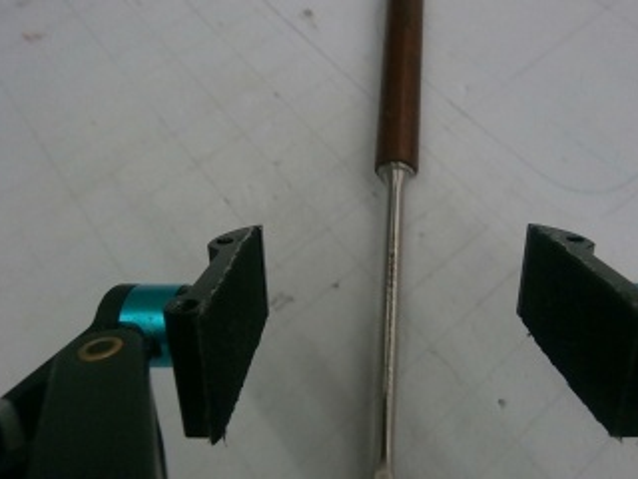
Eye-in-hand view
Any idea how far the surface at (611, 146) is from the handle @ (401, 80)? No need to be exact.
Just about 4 in.
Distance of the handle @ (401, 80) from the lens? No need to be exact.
7 in.
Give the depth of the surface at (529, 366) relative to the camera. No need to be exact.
About 6 in from the camera.
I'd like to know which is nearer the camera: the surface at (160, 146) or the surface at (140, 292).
The surface at (140, 292) sits closer.
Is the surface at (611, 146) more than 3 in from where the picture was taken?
yes
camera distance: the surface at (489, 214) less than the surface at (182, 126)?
yes
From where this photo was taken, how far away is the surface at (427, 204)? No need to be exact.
I'd say 7 in.
